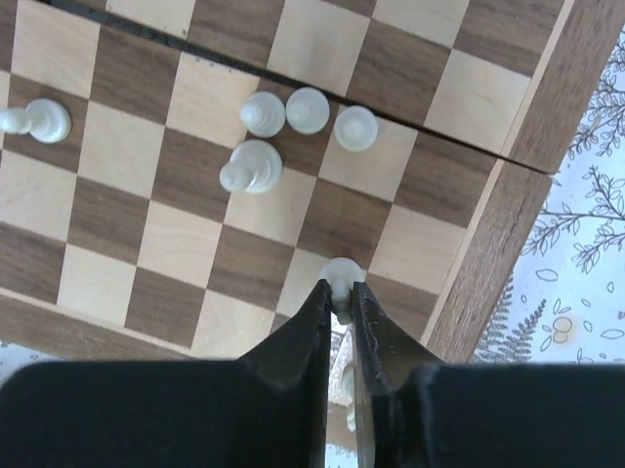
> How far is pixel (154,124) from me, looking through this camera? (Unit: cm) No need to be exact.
Looks like 17 cm.
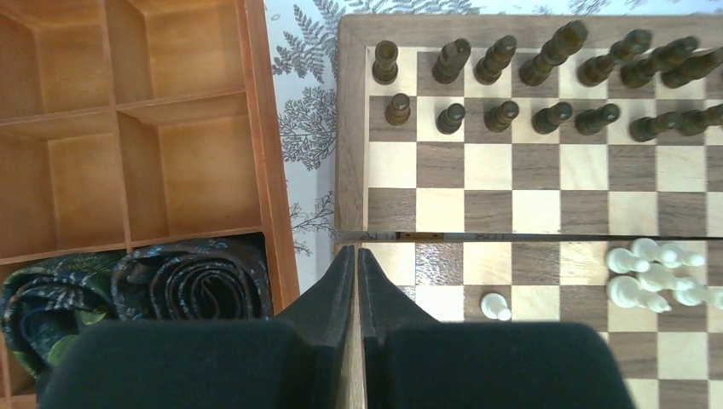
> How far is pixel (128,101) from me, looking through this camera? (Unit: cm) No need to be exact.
Looks like 23 cm.
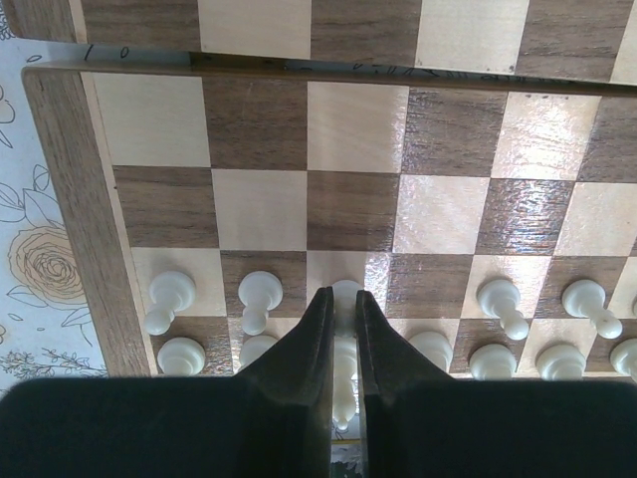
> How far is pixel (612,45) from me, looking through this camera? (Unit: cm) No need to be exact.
Looks like 12 cm.
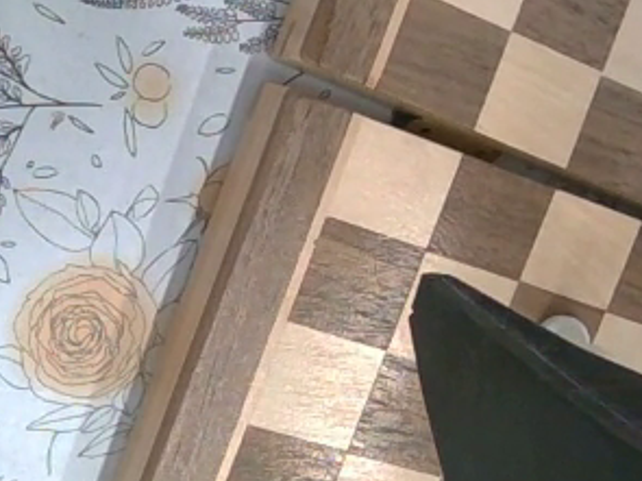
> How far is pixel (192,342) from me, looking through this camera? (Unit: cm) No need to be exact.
Looks like 25 cm.
